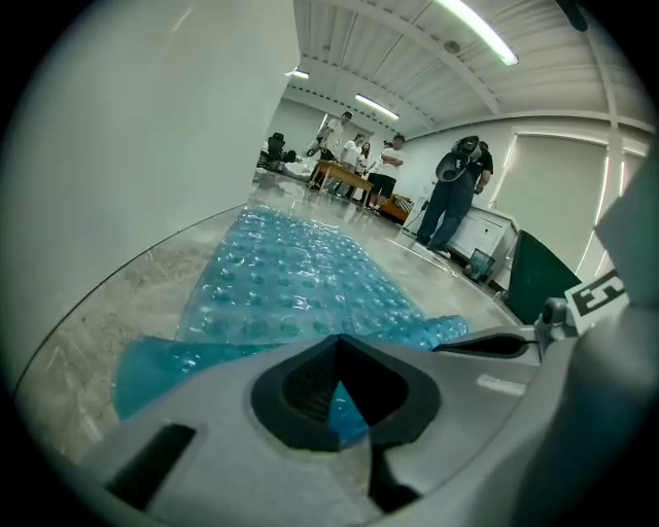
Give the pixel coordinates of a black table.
Not in frame.

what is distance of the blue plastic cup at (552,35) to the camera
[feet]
No blue plastic cup visible.

